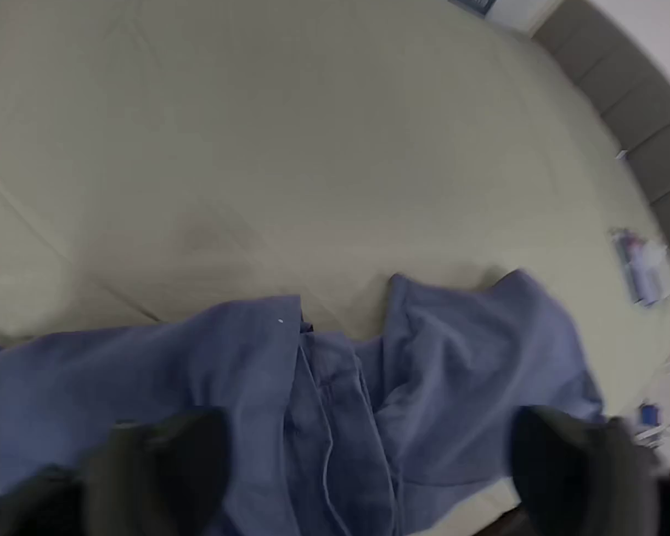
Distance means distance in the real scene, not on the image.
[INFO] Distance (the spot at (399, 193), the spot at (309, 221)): 0.104 m
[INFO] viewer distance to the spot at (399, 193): 0.294 m
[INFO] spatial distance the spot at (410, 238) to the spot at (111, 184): 0.253 m
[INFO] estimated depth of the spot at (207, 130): 0.240 m
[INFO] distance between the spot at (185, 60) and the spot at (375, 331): 0.334 m
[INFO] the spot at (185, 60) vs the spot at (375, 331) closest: The spot at (375, 331)
